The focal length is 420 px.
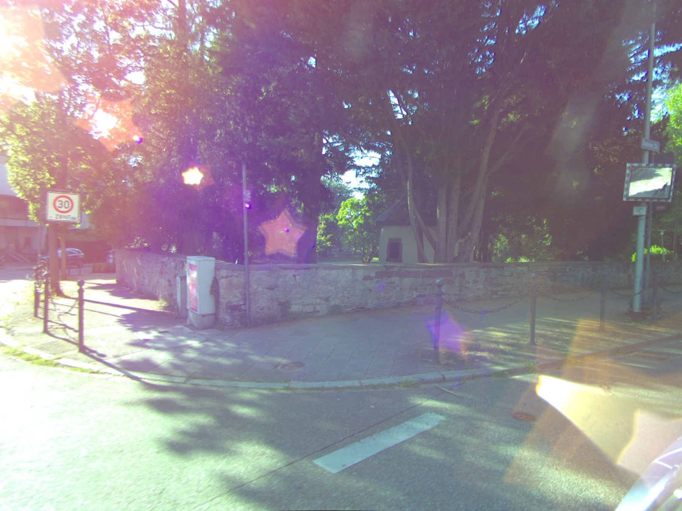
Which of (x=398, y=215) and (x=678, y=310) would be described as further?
(x=398, y=215)

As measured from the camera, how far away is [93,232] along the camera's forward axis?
603 inches

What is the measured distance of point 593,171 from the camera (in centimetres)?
1657

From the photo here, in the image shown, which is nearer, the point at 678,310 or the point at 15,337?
the point at 15,337

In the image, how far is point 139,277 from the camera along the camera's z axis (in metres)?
14.1

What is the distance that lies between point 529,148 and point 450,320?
7.05 m

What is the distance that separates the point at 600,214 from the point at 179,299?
14.9 meters

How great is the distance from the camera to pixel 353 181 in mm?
13458

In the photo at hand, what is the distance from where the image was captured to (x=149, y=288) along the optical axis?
42.0 ft

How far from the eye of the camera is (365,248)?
54.3m

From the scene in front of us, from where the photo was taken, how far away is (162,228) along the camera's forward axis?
50.4 feet

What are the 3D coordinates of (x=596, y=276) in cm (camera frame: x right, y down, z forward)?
(805, 64, 1366)

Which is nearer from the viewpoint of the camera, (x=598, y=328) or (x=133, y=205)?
(x=598, y=328)

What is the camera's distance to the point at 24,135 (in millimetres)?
13094

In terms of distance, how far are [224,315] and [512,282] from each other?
7803mm

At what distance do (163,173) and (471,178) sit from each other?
10.8m

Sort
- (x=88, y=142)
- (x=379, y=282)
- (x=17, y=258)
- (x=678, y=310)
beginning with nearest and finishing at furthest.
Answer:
(x=379, y=282) → (x=678, y=310) → (x=88, y=142) → (x=17, y=258)

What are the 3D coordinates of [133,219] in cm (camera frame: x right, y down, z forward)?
(-649, -107, 1301)

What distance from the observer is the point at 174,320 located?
8.52m

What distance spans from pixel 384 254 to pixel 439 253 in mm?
5758

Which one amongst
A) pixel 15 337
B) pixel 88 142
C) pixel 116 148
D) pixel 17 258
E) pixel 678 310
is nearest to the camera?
pixel 15 337

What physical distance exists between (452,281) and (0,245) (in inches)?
1819

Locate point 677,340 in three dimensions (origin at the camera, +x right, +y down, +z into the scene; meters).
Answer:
(5.55, 1.35, 7.17)
